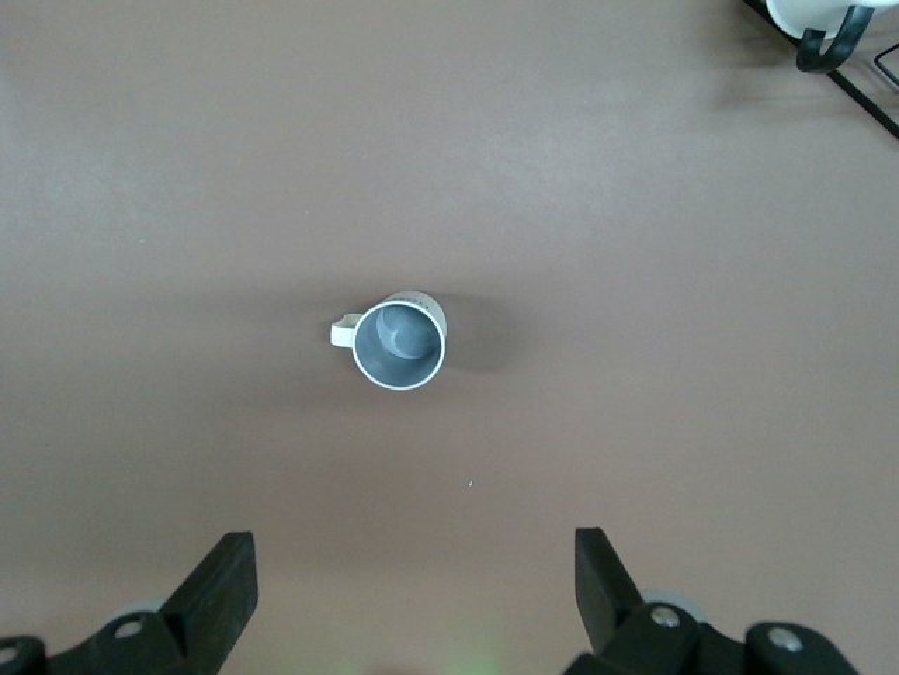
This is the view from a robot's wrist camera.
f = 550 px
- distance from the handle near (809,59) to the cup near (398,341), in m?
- About 0.443 m, straight-line.
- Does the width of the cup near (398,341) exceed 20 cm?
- no
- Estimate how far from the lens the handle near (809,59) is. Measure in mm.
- Close to 449 mm.
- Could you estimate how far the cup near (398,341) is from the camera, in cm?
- 57.1 cm or so.
